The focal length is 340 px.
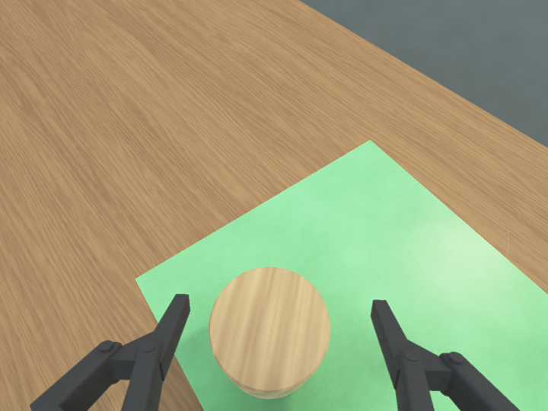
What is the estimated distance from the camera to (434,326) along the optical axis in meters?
0.201

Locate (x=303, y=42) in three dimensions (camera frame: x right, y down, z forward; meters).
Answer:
(0.030, -0.166, 0.349)

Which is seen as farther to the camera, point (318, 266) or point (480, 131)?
point (480, 131)

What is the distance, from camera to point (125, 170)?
260 mm

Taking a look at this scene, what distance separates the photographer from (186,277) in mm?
216

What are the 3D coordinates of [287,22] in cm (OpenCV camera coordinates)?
(1.4, -19.5, 36.8)

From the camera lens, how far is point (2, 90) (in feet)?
1.004

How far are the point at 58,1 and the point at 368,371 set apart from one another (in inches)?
18.73

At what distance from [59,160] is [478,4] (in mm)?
550

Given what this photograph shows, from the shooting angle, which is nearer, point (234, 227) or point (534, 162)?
point (234, 227)

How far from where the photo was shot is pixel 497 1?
45.6cm

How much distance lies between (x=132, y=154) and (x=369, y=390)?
9.03 inches

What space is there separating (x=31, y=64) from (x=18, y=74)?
17mm

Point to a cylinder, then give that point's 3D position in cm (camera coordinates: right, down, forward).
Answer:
(269, 331), at (-0.2, 5.6, 15.3)

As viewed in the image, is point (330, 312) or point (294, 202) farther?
point (294, 202)

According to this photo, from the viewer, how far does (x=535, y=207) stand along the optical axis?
0.247 metres

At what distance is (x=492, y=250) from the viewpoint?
227 mm

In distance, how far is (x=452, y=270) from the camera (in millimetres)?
220
